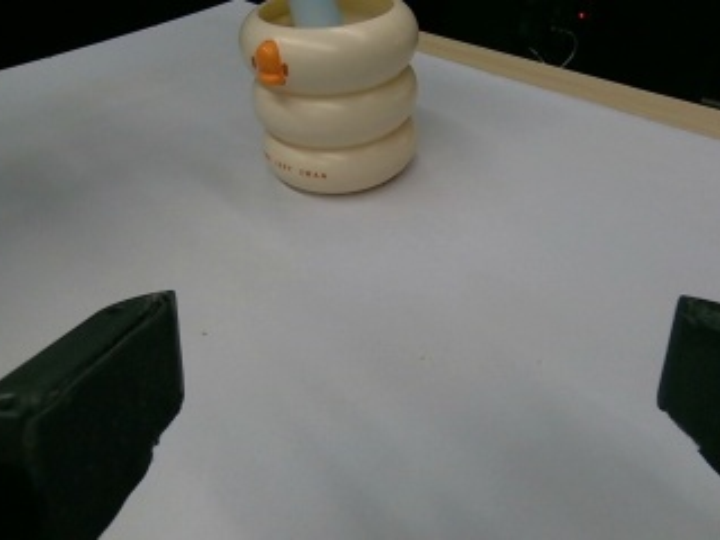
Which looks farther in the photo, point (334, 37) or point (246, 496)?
point (334, 37)

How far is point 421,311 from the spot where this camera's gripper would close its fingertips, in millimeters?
128

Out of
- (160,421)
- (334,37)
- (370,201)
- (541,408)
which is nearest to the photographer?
(160,421)

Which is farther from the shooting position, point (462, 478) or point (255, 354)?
point (255, 354)

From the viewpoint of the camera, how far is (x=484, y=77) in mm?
427

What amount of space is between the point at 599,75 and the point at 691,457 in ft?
5.47

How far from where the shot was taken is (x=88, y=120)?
416mm

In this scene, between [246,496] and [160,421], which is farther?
[246,496]

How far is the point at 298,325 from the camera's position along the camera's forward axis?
0.780 feet

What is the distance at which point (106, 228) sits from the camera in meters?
0.30

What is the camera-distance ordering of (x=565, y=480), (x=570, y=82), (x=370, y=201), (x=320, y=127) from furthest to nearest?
(x=570, y=82) > (x=370, y=201) > (x=320, y=127) > (x=565, y=480)

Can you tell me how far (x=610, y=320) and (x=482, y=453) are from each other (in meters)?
0.09

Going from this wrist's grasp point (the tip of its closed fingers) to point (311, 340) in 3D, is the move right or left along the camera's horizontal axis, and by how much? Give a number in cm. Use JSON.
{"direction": "left", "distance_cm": 3.4}

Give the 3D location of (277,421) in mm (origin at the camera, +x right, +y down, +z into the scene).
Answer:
(-33, 62, 202)

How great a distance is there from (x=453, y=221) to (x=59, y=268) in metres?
0.23

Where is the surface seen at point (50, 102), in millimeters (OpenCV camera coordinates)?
(-282, -153, 449)

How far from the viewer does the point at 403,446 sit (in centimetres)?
18.9

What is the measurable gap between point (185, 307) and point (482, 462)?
0.529 feet

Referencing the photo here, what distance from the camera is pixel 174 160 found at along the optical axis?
14.10 inches

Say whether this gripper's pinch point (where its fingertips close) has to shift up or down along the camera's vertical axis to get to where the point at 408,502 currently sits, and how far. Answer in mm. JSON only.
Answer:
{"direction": "down", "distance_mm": 77}

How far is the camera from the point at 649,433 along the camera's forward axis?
0.605 feet

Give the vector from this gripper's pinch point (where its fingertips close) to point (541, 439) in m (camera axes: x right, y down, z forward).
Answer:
(0.059, 0.059, 0.074)

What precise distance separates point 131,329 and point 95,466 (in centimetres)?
1.9

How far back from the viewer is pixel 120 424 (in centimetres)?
6.9

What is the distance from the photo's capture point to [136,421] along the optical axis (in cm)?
7.3

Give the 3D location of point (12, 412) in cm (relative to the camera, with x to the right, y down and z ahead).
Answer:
(-3.8, 1.6, 5.4)

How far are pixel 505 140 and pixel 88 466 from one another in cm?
33.8
